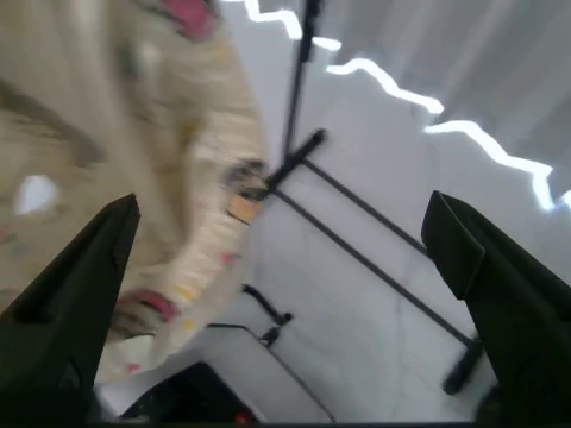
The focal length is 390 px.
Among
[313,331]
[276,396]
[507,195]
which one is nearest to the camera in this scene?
[276,396]

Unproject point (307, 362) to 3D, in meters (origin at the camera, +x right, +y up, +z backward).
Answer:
(0.054, -0.376, -0.991)

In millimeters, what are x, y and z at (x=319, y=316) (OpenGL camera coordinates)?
(88, -273, -1040)

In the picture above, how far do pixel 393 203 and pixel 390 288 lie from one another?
26.0 cm

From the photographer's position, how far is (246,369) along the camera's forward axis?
73.7cm

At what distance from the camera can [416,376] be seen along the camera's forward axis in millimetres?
1003

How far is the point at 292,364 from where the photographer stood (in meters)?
0.978

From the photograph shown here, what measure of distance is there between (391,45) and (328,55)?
0.704 feet

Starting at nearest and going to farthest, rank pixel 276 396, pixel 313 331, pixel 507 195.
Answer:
pixel 276 396
pixel 313 331
pixel 507 195

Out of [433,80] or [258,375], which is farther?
[433,80]

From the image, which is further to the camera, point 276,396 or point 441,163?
point 441,163

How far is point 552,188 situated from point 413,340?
667mm

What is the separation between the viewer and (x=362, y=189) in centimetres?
120.8

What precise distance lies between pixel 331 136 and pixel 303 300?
1.780 feet

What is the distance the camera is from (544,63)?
1.071 metres

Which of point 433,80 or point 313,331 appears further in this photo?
point 433,80

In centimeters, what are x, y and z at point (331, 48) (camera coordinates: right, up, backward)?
(16.2, 59.9, -141.5)

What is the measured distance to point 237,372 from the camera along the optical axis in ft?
2.402

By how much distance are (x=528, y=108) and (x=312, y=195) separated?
2.214ft

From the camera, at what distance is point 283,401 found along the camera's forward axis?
2.328 ft

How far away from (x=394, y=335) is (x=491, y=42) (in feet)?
2.789

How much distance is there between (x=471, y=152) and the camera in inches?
50.83

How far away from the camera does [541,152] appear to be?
1.245m
